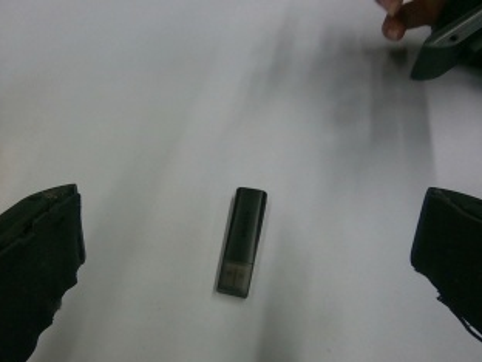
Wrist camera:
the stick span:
0.060 m
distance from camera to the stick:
0.180 m
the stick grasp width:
0.018 m
